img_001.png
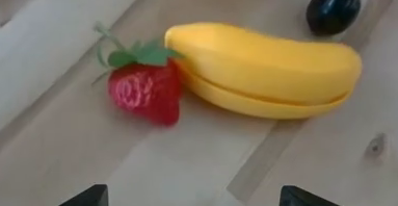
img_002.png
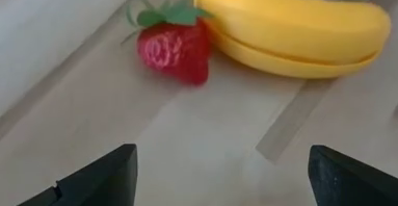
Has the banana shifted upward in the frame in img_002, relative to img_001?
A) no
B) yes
B)
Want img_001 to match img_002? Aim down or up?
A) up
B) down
B)
